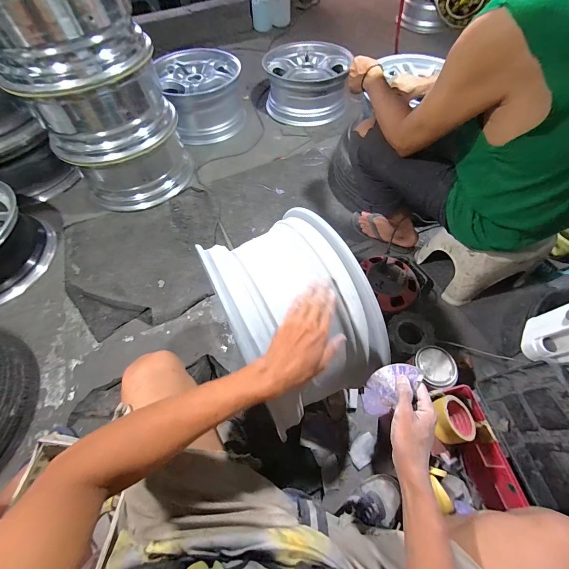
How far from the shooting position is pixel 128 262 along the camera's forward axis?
0.939 metres

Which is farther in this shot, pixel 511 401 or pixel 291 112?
pixel 291 112

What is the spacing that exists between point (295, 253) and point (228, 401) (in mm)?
278

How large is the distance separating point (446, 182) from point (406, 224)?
26.3 centimetres

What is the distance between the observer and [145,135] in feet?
3.054

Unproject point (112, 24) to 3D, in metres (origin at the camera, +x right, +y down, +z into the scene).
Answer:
(-0.443, -0.671, 0.719)

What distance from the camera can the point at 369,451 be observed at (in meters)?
0.711

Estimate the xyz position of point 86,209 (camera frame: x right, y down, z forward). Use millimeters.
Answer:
(-770, -290, 1082)

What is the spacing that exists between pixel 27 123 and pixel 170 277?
74.3 centimetres

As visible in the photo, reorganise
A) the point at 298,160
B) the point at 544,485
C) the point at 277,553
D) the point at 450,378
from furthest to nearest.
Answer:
the point at 298,160 → the point at 450,378 → the point at 544,485 → the point at 277,553

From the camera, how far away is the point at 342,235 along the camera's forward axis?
972 millimetres

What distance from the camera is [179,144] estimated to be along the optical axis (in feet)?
3.570

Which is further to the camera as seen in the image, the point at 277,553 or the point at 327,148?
the point at 327,148

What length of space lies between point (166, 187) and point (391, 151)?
841 millimetres

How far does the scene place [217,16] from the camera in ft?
5.386

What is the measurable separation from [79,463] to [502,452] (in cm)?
74.1

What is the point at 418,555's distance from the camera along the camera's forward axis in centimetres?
33.6

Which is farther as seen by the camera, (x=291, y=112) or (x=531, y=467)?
(x=291, y=112)

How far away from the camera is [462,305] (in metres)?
0.877

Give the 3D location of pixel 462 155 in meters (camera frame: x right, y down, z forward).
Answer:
(0.386, -0.281, 0.607)

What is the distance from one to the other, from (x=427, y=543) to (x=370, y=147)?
2.458 ft

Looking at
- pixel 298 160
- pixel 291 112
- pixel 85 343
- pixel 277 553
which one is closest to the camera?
pixel 277 553

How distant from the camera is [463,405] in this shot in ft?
2.103
